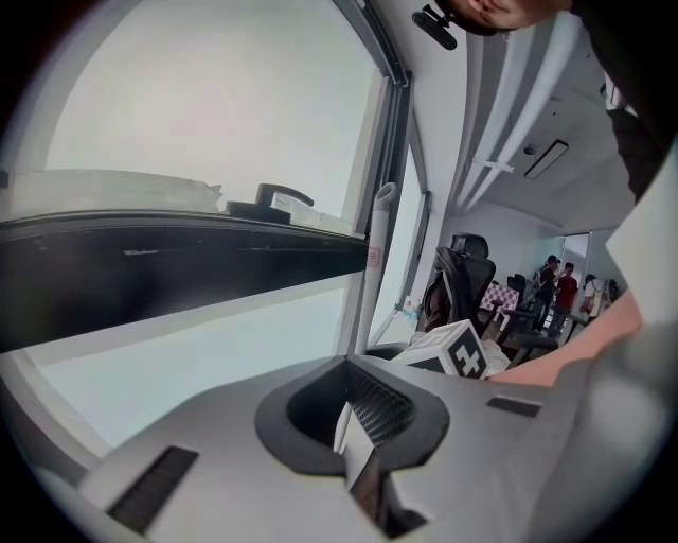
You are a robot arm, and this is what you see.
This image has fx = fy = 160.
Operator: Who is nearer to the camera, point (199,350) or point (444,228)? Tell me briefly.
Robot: Point (199,350) is closer.
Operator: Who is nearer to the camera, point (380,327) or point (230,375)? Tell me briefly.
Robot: Point (230,375) is closer.
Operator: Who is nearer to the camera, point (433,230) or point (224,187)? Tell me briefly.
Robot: Point (224,187) is closer.
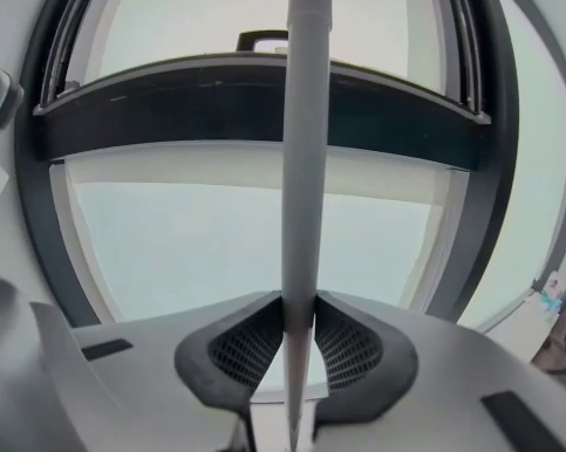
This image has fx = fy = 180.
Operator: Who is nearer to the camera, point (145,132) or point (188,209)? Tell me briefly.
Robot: Point (145,132) is closer.
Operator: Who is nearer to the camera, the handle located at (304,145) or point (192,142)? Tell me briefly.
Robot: The handle located at (304,145) is closer.
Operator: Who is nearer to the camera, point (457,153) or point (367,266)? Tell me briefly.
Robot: Point (457,153) is closer.
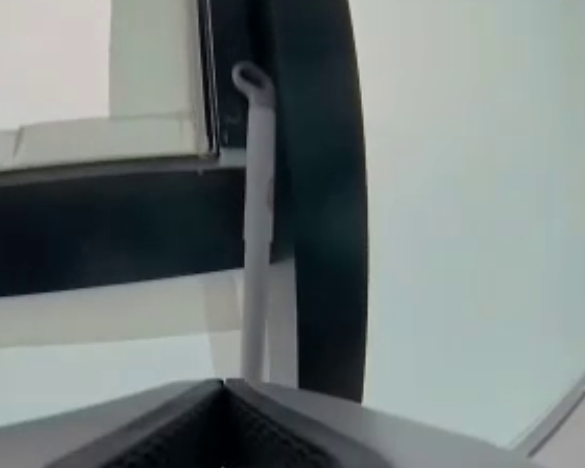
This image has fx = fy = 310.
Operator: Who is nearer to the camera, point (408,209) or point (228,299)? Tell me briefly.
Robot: Point (228,299) is closer.
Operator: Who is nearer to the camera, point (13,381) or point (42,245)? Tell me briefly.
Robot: Point (42,245) is closer.
